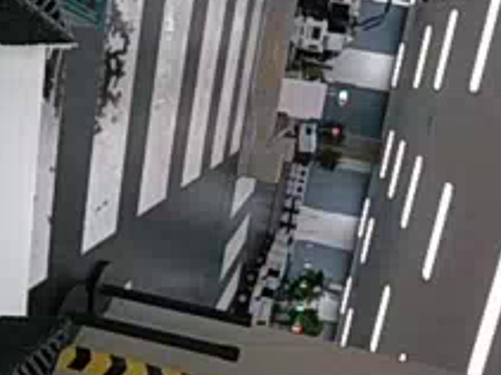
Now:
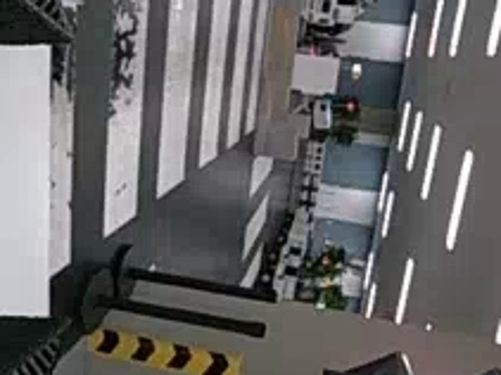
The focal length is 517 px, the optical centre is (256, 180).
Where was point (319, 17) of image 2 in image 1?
[308, 43]
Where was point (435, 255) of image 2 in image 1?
[412, 284]
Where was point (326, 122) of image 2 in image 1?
[311, 145]
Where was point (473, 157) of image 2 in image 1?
[452, 190]
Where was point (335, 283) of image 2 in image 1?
[312, 307]
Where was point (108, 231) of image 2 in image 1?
[86, 247]
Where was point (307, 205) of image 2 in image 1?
[288, 227]
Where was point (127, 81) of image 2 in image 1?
[114, 99]
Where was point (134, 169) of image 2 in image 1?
[116, 186]
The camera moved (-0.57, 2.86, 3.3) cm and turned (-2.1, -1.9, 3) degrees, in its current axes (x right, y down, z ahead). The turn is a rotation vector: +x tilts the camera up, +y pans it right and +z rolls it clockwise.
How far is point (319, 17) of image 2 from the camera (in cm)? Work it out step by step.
Same point in image 1: (308, 43)
Lens distortion: small
Without the rotation = (308, 43) rotated by (2.1, 1.9, -3) degrees = (318, 19)
Shift in y = 19 - 17 = 2 px, too small to triangulate
Estimated depth ~ 886.6 cm
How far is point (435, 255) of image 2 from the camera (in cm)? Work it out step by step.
Same point in image 1: (412, 284)
Lens distortion: small
Without the rotation = (412, 284) rotated by (2.1, 1.9, -3) degrees = (435, 257)
Shift in y = 257 - 255 = 2 px, too small to triangulate
Estimated depth ~ 712.9 cm
